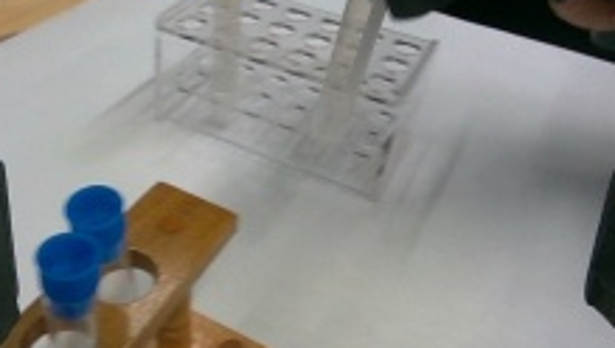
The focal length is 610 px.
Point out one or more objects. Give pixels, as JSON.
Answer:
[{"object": "clear plastic rack", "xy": [282, 94]}]

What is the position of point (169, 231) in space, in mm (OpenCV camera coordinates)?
(-48, 20, 209)

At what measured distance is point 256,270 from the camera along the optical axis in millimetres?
313

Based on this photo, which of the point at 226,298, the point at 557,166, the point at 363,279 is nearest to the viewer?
the point at 226,298

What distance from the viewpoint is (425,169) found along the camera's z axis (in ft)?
1.303

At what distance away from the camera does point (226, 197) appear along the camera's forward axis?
0.351 m

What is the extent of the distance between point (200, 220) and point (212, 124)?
18.7 cm

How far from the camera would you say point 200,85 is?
393 mm

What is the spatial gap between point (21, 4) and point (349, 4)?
0.420 metres

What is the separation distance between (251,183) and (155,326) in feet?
0.598

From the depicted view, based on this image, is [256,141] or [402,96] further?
[256,141]

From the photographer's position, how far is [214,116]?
39.1 cm

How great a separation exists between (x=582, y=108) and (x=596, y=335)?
0.220 m

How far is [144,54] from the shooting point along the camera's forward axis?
0.461 metres

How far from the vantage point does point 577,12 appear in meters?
0.289

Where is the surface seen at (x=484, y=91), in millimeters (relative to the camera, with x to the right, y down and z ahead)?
(133, -64, 482)

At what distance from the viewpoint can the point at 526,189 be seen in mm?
396

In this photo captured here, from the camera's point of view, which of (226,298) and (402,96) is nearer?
(226,298)
